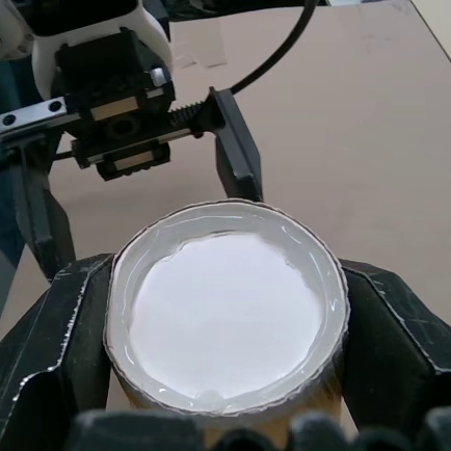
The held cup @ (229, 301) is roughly 4.9 cm across.
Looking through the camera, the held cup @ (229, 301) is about 8.9 cm away.
